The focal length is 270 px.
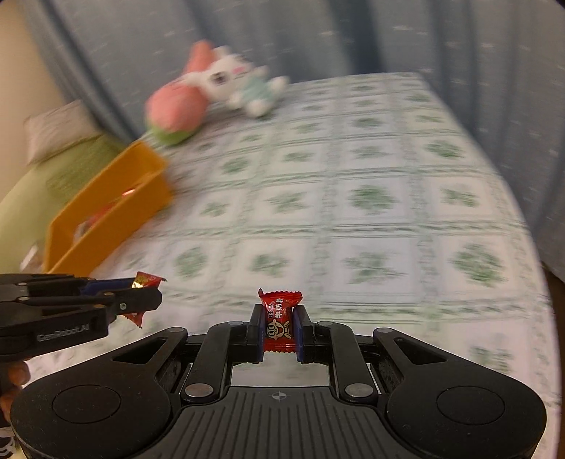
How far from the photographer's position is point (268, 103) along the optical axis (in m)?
0.498

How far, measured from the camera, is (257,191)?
0.354 meters

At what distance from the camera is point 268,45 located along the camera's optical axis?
66.3 centimetres

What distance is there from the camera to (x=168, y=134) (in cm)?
51.7

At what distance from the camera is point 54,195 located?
1031 millimetres

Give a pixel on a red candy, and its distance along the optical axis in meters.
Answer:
[278,324], 0.130 meters

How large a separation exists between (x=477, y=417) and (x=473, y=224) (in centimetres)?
24.4

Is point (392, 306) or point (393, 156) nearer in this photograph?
point (392, 306)

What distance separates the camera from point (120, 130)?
125.8 centimetres

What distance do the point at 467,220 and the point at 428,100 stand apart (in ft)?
0.950

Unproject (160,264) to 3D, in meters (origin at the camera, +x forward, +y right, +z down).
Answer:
(0.319, -0.153, 0.043)

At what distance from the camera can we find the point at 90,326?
0.122m

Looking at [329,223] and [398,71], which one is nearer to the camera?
[329,223]

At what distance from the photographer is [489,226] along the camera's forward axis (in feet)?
0.712

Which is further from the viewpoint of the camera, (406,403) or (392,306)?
(392,306)

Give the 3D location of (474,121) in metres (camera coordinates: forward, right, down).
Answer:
(0.574, 0.526, -0.307)

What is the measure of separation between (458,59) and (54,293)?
861 millimetres

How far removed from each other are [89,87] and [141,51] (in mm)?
529
